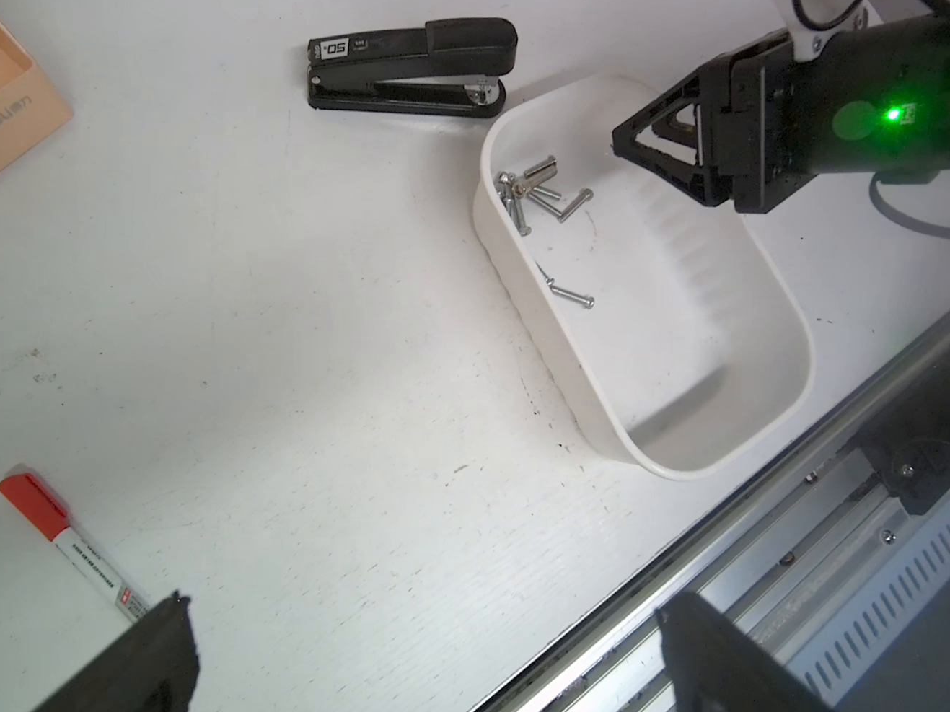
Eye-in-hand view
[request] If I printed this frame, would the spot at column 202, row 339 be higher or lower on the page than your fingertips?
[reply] higher
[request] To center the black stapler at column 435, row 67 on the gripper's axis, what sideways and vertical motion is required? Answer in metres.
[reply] right: 0.001 m; up: 0.096 m
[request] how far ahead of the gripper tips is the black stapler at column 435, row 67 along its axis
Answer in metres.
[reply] 0.329 m
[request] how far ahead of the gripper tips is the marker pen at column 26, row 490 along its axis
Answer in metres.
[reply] 0.144 m
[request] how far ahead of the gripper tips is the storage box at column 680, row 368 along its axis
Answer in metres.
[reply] 0.259 m
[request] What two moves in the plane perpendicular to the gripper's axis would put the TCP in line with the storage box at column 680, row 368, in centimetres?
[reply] right: 18.8 cm; down: 9.4 cm
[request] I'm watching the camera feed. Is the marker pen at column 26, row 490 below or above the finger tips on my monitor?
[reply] above
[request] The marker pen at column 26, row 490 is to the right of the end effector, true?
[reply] no
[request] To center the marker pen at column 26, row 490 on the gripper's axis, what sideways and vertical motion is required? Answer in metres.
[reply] left: 0.228 m; down: 0.103 m
